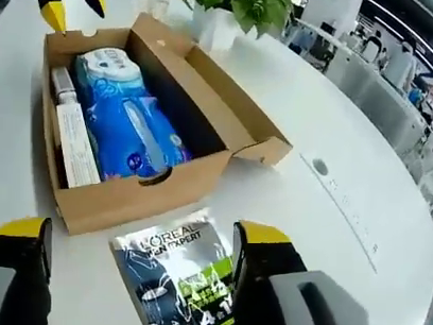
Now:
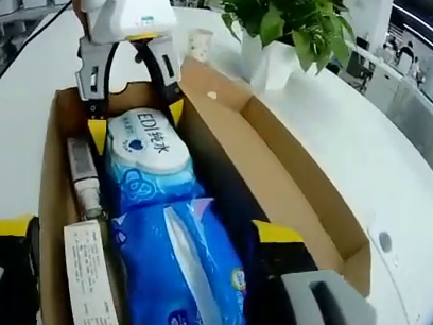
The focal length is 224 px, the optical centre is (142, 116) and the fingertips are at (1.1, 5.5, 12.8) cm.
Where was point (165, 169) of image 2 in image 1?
[124, 77]
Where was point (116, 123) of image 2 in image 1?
[89, 55]
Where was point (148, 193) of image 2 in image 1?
[111, 92]
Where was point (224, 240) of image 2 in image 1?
[165, 121]
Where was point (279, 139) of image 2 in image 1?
[216, 77]
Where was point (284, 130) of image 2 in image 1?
[220, 70]
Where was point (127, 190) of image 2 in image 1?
[98, 90]
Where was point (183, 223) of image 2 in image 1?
[137, 108]
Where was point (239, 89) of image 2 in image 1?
[183, 40]
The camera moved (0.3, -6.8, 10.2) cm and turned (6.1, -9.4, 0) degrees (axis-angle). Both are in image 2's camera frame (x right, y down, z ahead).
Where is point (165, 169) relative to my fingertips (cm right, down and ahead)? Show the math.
Match in image 1: (124, 77)
Lens distortion: small
Corrected for the turn = (124, 77) rotated by (-6.1, 9.4, 0) degrees = (161, 101)
Parallax in y = 101 − 169 = -68 px
Pixels from centre = 101 − 116 = -15 px
Depth = (focal length × move down − pixels from centre × move ahead) ÷ parallax = (224 × (-6.8) − (-15) × 10.2) ÷ (-68) = (-1523.2 − (-153)) ÷ (-68) = -1370.2 ÷ (-68) = 20.2 cm
Right of the camera = (x − centre x) × depth ÷ focal length = (165 − 142) × 20.2 ÷ 224 = 2.1 cm
Down from the camera = (y − centre y) × depth ÷ focal length = (169 − 116) × 20.2 ÷ 224 = 4.8 cm
Offset = (right, down, depth) − fingertips = (2.1, 4.8, 20.2) − (1.1, 5.5, 12.8) = (1.0, -0.7, 7.4) cm
Between the fingers? no
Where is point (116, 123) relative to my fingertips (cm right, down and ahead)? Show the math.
Match in image 1: (89, 55)
Lens distortion: too large to triangulate
Depth ≈ 25.4 cm
Right of the camera = (x − centre x) × depth ÷ focal length = (116 − 142) × 25.4 ÷ 224 = -2.9 cm
Down from the camera = (y − centre y) × depth ÷ focal length = (123 − 116) × 25.4 ÷ 224 = 0.8 cm
Offset = (right, down, depth) − fingertips = (-2.9, 0.8, 25.4) − (1.1, 5.5, 12.8) = (-4.0, -4.7, 12.6) cm
Between the fingers? no
